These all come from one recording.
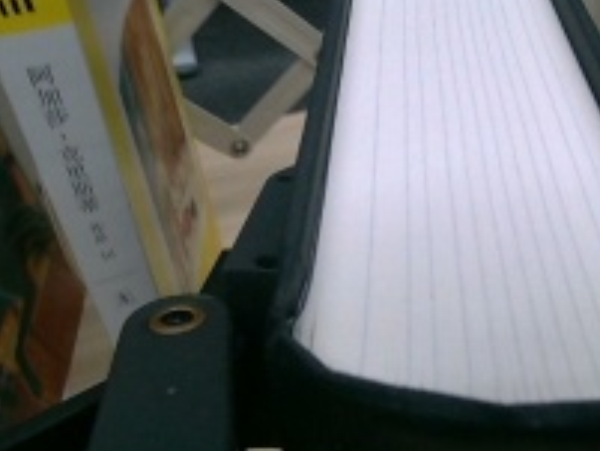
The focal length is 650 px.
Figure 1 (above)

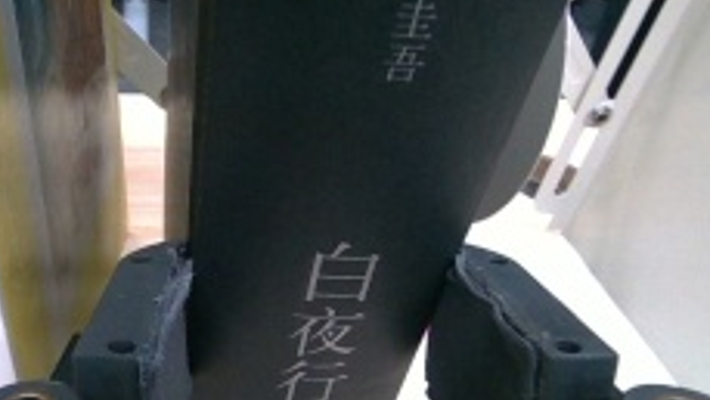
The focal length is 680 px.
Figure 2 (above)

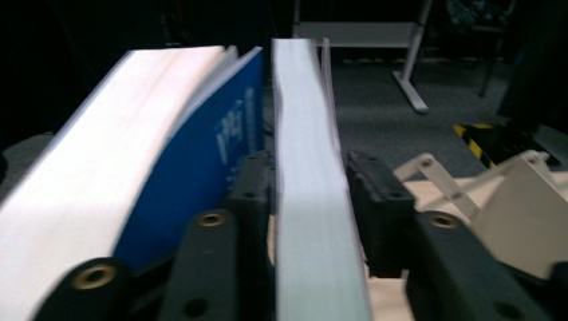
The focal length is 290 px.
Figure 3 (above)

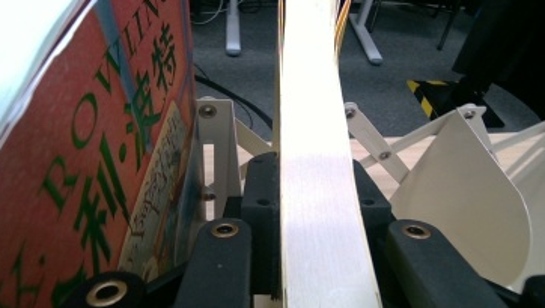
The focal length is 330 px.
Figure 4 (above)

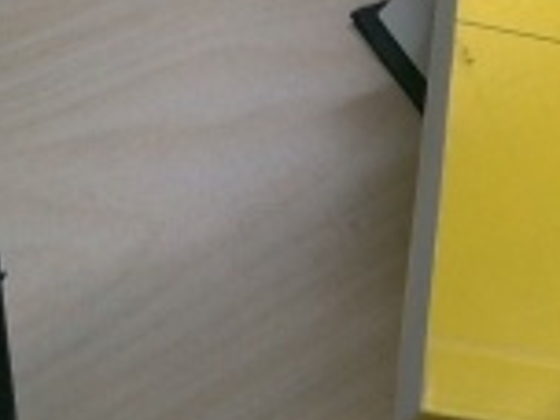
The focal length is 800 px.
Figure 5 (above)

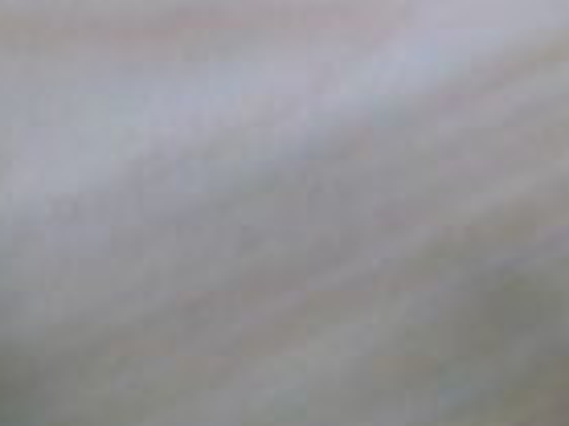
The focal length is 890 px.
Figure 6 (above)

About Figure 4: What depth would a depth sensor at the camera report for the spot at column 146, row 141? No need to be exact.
Along the camera's viewing axis, the spot at column 146, row 141 is 104 mm out.
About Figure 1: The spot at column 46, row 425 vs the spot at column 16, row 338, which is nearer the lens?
Between the spot at column 16, row 338 and the spot at column 46, row 425, the nearer to the camera turns out to be the spot at column 46, row 425.
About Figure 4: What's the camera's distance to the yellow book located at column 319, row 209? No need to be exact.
The range from the camera to the yellow book located at column 319, row 209 is 77 mm.
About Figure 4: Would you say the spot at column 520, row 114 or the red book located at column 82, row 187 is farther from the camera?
Seen from the camera, of the spot at column 520, row 114 and the red book located at column 82, row 187 the further one is the spot at column 520, row 114.
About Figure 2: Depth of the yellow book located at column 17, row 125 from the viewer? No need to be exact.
The distance between the lens and the yellow book located at column 17, row 125 is 102 mm.
